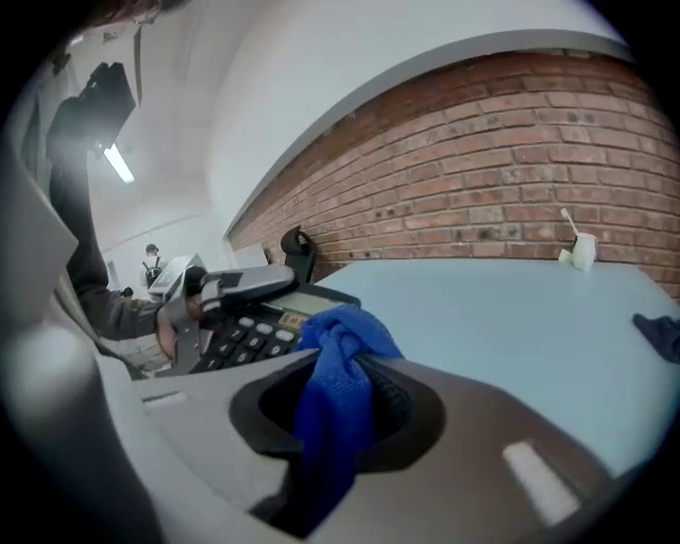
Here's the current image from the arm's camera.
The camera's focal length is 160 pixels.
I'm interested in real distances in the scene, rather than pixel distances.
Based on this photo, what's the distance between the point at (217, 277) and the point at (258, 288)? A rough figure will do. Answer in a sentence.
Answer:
Measured point to point, the point at (217, 277) and the point at (258, 288) are 5 cm apart.
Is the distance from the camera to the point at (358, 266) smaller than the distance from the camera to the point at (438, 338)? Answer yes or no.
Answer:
No.
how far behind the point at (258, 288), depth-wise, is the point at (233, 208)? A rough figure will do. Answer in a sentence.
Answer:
The extra depth of the point at (233, 208) over the point at (258, 288) is 142 cm.
